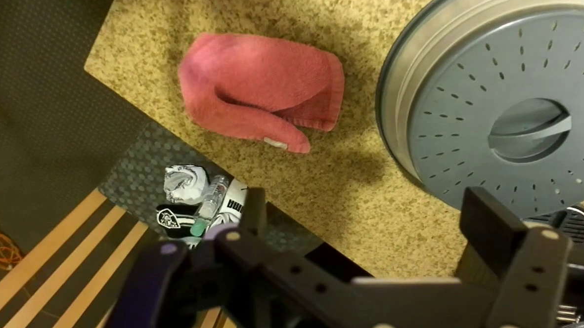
I want to know how far the spot at pixel (127, 187) is from the camera.
A) 134 centimetres B) 80 centimetres
B)

What is the distance between the camera and the spot at pixel (24, 56)?
A) 266 centimetres B) 480 centimetres C) 147 centimetres D) 81 centimetres
C)

Tell me: the spot at pixel (356, 217) or the spot at pixel (454, 123), which is nearer the camera?
A) the spot at pixel (356, 217) B) the spot at pixel (454, 123)
B)

What's the front-to-back distance from the spot at pixel (416, 139) to the spot at pixel (58, 78), relative to the camera?
A) 116 centimetres B) 170 centimetres
A)

